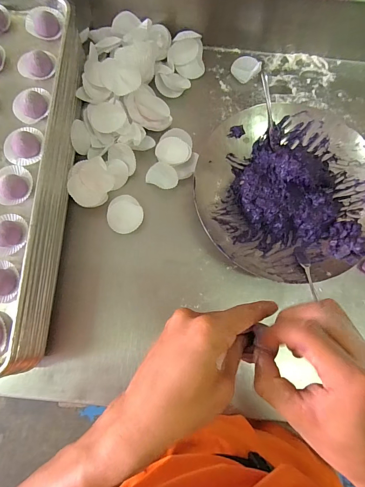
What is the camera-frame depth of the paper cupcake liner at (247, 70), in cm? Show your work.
Opposite edges: (235, 79), (260, 61)
True span across the view ≈ 6.2 cm
Apparent span = √((260 − 235)² + (79 − 61)²) = 31 px
Focal length ≈ 300 px
Distance from the camera = focal length × true span / apparent span = 300 × 6.2 / 31 = 60.0 cm
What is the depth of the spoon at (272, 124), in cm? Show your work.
Opposite edges: (265, 72), (274, 149)
True span across the view ≈ 13.7 cm
Apparent span = √((274 − 265)² + (149 − 72)²) = 78 px
Distance from the camera = focal length × true span / apparent span = 300 × 13.7 / 78 = 52.7 cm
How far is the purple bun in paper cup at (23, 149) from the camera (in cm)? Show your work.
Opposite edges: (3, 146), (42, 146)
True span across the view ≈ 5.9 cm
Apparent span = 42 − 3 = 39 px
Distance from the camera = focal length × true span / apparent span = 300 × 5.9 / 39 = 45.4 cm
